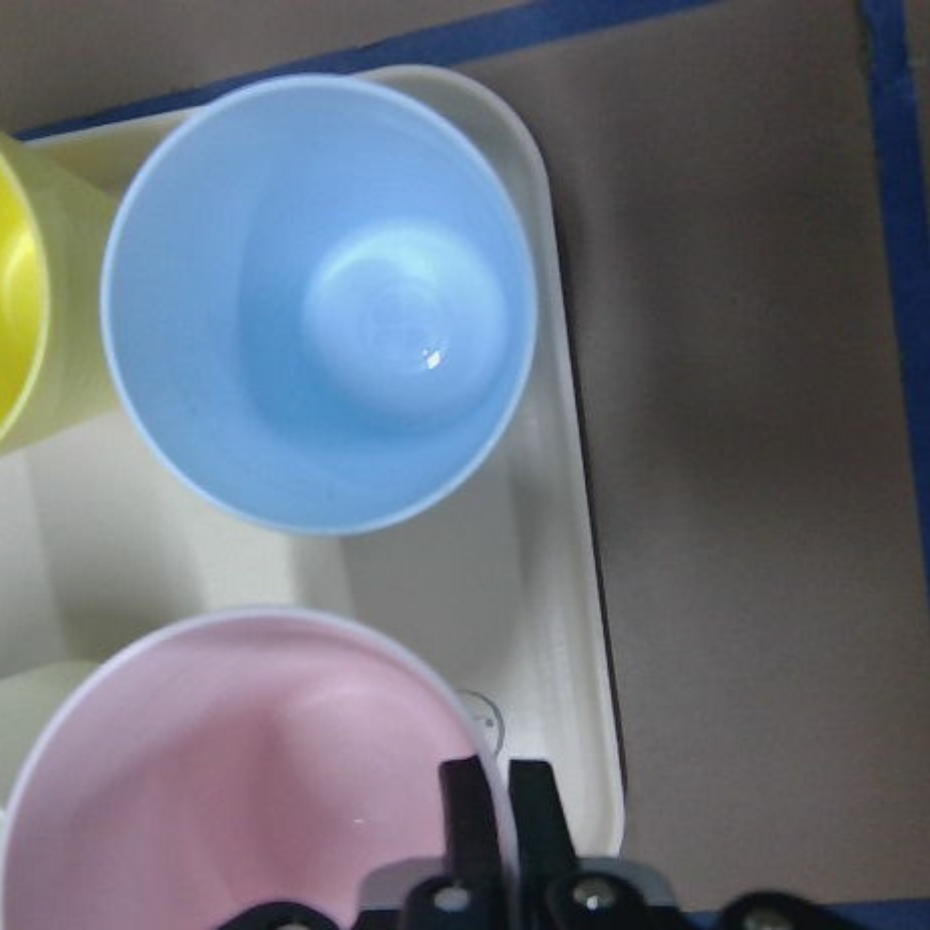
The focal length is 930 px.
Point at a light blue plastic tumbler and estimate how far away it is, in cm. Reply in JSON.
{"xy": [321, 303], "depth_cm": 23.5}
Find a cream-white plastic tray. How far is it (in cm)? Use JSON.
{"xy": [578, 600], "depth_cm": 23.8}
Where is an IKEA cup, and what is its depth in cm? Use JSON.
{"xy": [241, 822], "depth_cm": 20.7}
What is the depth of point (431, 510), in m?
0.243
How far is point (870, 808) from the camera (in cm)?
23.9
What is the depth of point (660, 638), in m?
0.242
